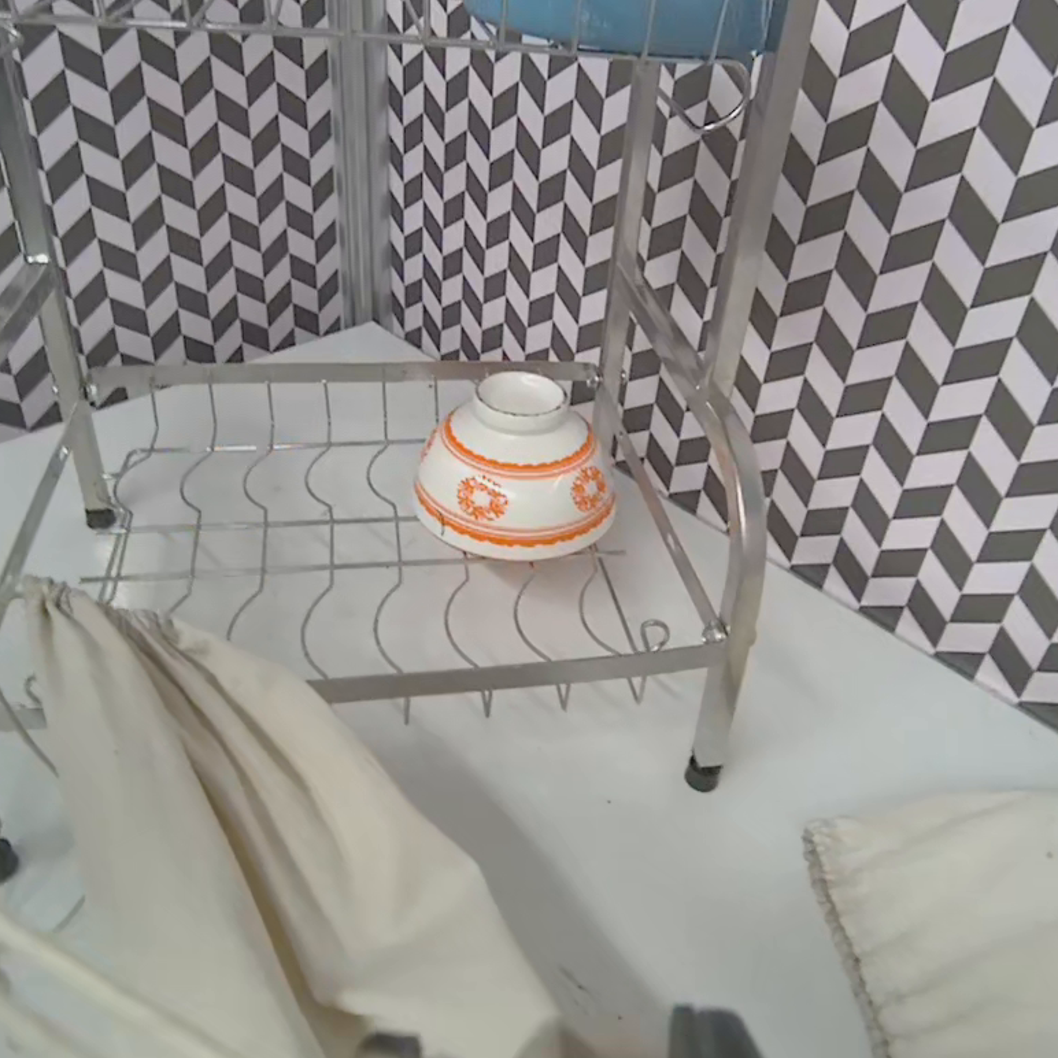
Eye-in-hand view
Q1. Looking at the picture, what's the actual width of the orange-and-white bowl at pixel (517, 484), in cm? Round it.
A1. roughly 10cm

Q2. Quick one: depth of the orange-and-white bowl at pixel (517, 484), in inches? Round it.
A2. roughly 19in

